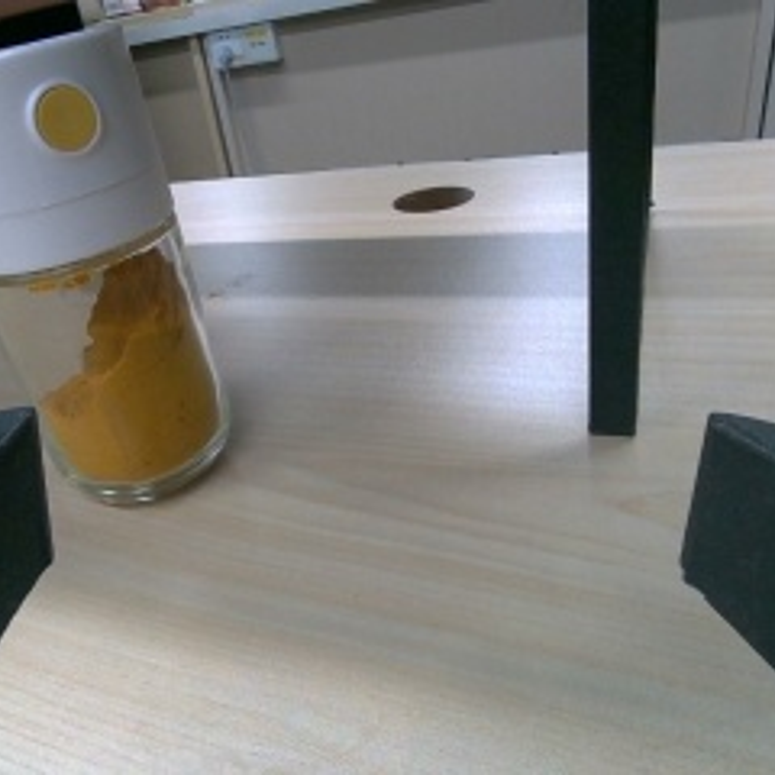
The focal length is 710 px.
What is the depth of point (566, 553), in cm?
15.3
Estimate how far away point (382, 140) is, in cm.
148.3
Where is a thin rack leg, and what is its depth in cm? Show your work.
Pixel: (618, 208)
Opposite edges: (589, 217), (647, 217)
Size in pixels = 647 - 589 = 58 px
Real size: about 1.2 cm
Depth = focal length * real size / size in pixels = 710 * 1.2 / 58 = 14.7 cm
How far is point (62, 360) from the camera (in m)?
0.172
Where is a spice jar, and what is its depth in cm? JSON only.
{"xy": [79, 269], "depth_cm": 16.1}
